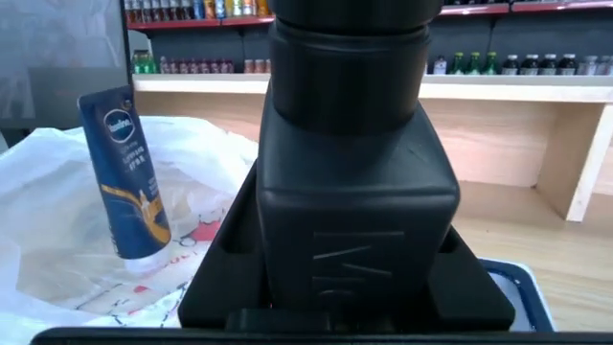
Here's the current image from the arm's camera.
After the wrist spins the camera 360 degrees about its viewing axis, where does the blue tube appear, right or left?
left
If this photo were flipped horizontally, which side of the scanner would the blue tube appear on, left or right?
right
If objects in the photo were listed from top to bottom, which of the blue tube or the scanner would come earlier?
the blue tube
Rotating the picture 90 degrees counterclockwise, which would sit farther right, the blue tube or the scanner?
the scanner
